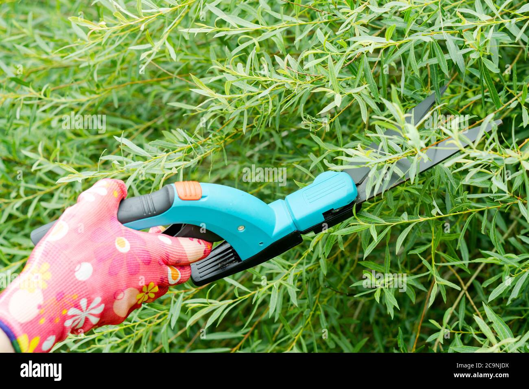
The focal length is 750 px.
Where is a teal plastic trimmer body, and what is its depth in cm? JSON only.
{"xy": [259, 218], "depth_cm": 51.8}
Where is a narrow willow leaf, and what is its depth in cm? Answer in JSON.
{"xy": [490, 86], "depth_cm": 51.4}
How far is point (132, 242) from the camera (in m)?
0.491
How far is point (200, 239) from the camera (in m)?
0.519
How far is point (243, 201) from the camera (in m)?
0.512
